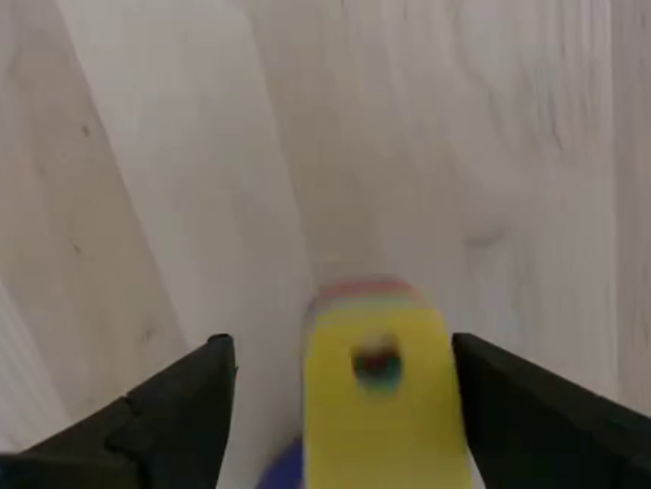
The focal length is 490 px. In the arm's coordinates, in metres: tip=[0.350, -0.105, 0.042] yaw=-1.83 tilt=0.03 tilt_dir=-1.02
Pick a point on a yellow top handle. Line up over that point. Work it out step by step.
Yellow top handle: at (382, 433)
Where the gripper would land: (340, 353)
Gap right in the picture ≈ 0.006 m
Gap up in the picture ≈ -0.003 m
Picture right, in the arm's axes = (cos(yaw), sin(yaw)) = (cos(-1.83), sin(-1.83)) = (-0.256, -0.967)
Picture up, in the arm's axes = (-sin(yaw), cos(yaw)) = (0.967, -0.256)
Move = gap right × picture right + gap up × picture up = 0.006 × (-0.256, -0.967) + (-0.003) × (0.967, -0.256) = (-0.004, -0.005) m
Goal = tip + move = (0.350, -0.105) + (-0.004, -0.005) = (0.346, -0.110) m
Length of the move = √((-0.004)² + (-0.005)²) = 0.006 m
Lined up before moving (within 0.02 m)? 0.006 < 0.02, so yes
